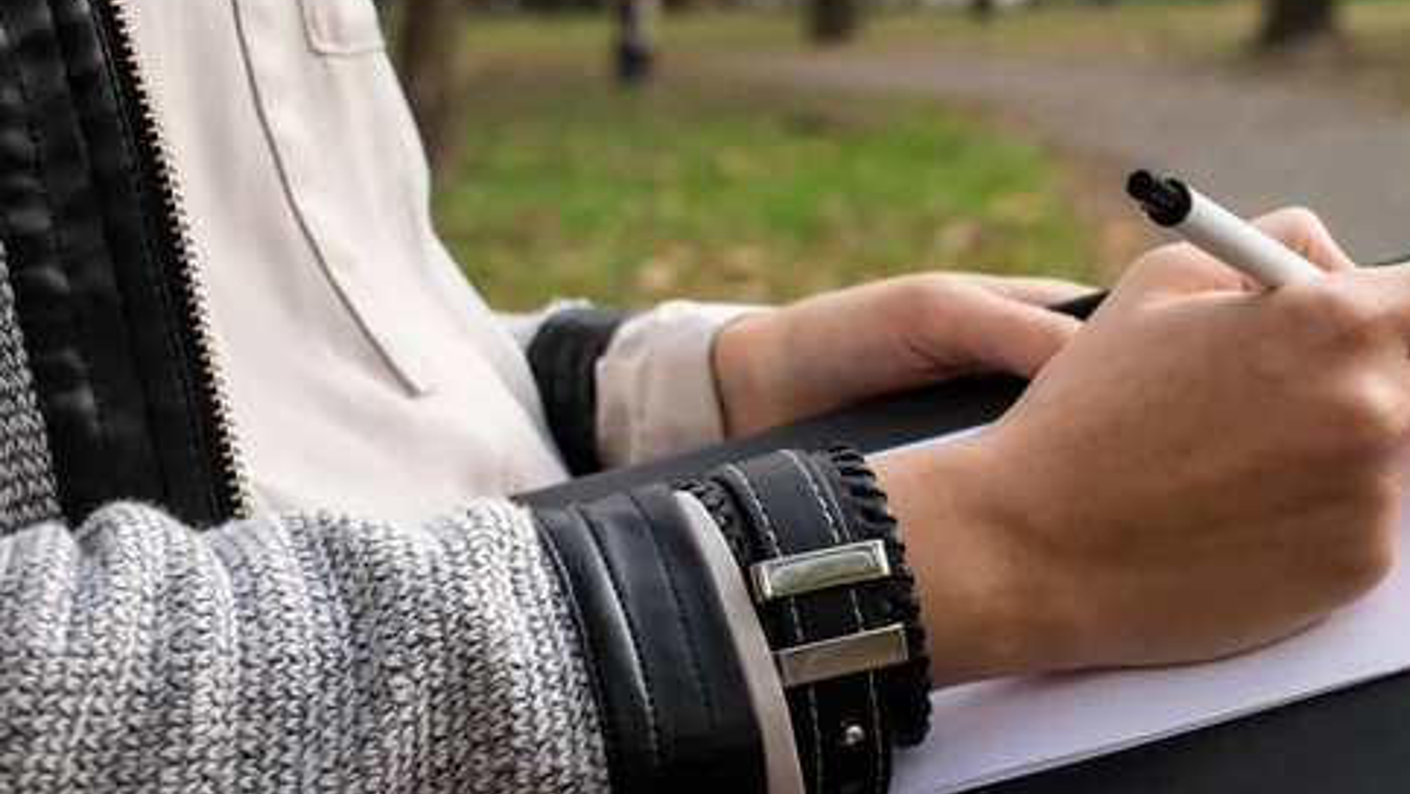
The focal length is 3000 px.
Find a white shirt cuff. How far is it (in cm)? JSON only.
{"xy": [661, 383], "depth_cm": 85.7}
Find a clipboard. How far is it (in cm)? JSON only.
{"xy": [996, 392], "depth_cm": 75.0}
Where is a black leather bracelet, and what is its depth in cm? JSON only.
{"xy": [818, 620], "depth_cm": 59.0}
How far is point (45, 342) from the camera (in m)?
0.620
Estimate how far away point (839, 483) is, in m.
0.614
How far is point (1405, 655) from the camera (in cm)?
62.2
